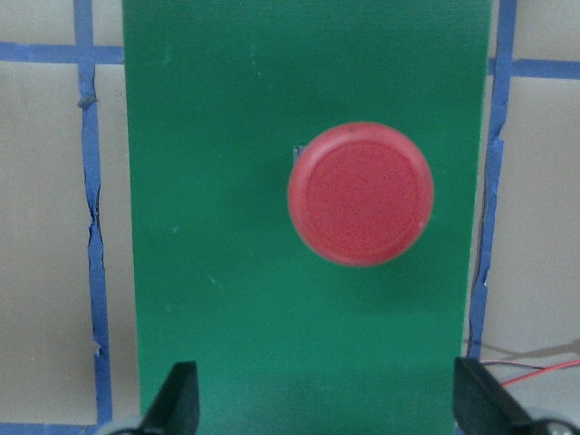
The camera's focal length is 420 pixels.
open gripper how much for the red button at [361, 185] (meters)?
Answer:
Something like 0.054 meters.
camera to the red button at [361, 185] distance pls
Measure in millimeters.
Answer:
Around 150 millimeters.
